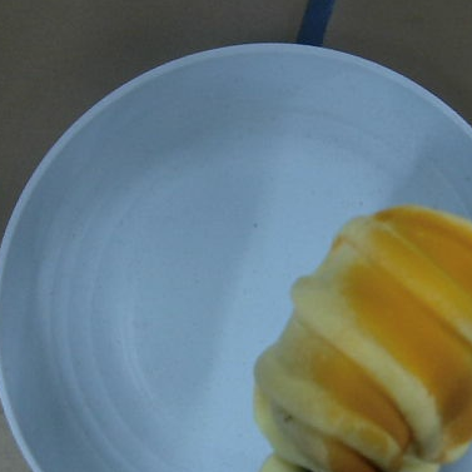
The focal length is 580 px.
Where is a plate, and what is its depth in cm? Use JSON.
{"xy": [168, 224], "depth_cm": 22.4}
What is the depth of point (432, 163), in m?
0.219
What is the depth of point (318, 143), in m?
0.224
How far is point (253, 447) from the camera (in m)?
0.234
